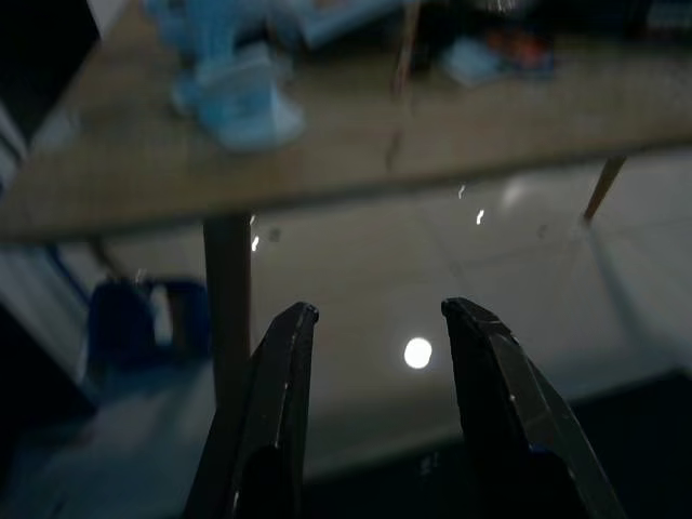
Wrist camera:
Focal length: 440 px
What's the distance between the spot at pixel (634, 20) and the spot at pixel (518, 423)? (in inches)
Around 22.0 inches.
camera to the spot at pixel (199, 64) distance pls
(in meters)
Roughly 0.448 meters from the viewpoint.
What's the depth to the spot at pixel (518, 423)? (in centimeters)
Maybe 6.8 centimeters.
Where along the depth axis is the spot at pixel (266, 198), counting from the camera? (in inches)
Roughly 13.2 inches from the viewpoint.
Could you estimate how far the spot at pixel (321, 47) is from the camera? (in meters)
It's 0.506 meters away.
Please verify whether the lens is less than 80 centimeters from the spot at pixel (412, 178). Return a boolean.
True
